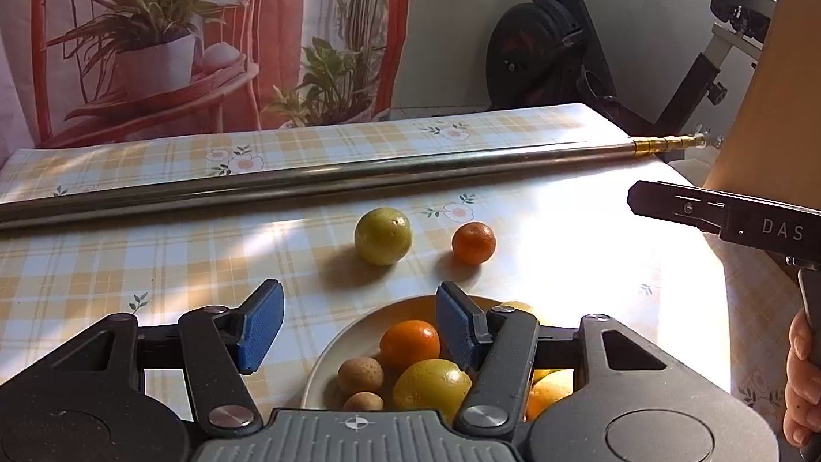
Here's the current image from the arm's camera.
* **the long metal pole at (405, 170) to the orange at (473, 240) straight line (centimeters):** 11.3
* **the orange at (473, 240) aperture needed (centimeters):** 3.7
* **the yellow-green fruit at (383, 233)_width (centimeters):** 4.5
